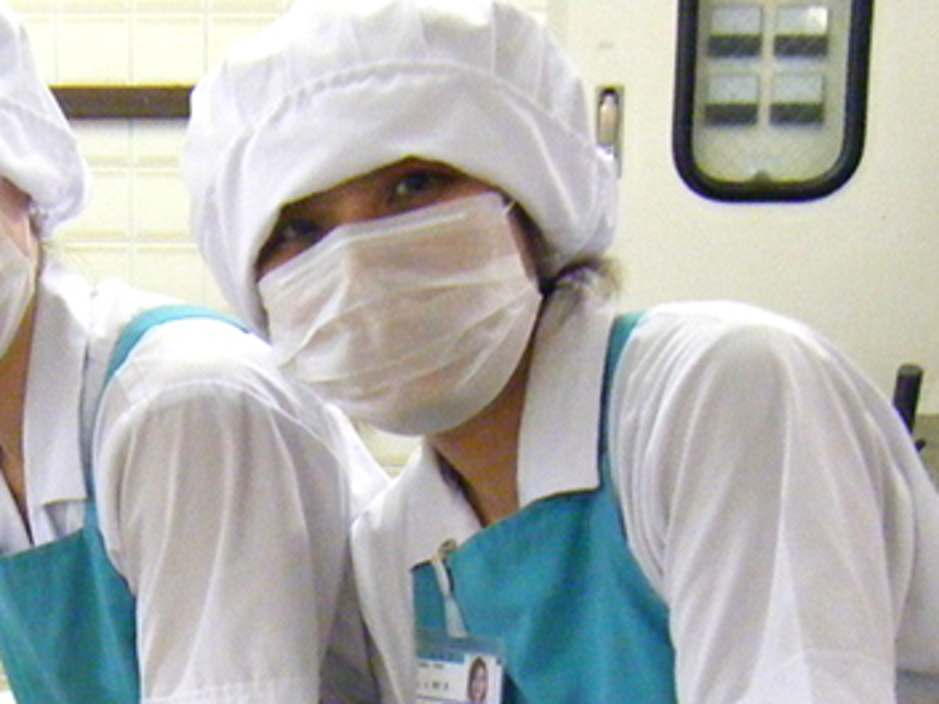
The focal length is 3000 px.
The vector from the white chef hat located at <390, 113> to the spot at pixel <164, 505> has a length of 0.34 metres.
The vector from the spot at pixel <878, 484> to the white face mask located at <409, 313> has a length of 0.28 metres.
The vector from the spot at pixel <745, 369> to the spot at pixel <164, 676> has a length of 0.48 metres.
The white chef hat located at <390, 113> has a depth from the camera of 1.66 metres.
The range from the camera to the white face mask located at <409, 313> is 1.68 metres.
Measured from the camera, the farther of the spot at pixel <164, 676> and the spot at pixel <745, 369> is the spot at pixel <164, 676>.
